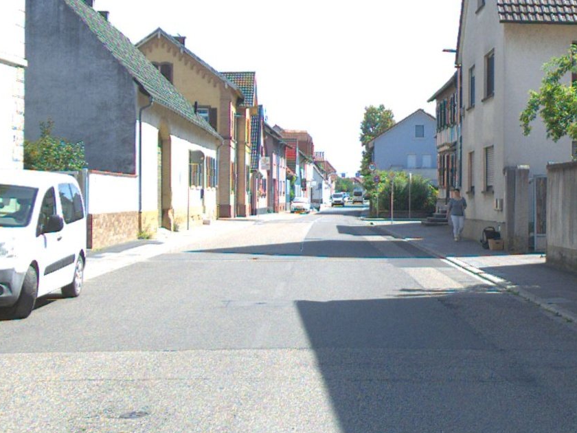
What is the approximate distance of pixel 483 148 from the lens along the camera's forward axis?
33.2 m

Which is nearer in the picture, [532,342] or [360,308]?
[532,342]

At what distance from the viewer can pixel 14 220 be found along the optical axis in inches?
580

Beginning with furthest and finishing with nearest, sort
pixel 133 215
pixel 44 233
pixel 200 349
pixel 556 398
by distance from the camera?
pixel 133 215
pixel 44 233
pixel 200 349
pixel 556 398

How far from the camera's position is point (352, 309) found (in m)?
14.8

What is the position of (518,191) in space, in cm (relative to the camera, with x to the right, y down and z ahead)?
(573, -60, 2726)

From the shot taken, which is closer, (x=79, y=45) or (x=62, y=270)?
(x=62, y=270)

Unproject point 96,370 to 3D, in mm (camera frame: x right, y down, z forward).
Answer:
(-1648, 1264, 9875)

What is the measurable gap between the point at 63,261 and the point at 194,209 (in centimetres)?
3596

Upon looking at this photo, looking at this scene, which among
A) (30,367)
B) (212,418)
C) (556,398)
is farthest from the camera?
(30,367)

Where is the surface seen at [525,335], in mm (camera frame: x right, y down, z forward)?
(2632, 1257, 12162)

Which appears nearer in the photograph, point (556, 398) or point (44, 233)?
point (556, 398)

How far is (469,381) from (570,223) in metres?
13.0

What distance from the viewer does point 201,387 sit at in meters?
8.79

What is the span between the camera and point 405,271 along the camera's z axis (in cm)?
2189

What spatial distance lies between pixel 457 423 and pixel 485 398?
0.92 meters

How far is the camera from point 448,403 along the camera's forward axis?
319 inches

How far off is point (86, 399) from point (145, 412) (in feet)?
2.24

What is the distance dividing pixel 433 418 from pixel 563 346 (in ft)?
13.1

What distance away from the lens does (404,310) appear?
1475 centimetres

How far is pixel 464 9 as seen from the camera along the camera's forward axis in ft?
121

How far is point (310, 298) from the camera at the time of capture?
16.3 metres

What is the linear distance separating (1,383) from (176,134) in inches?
1431
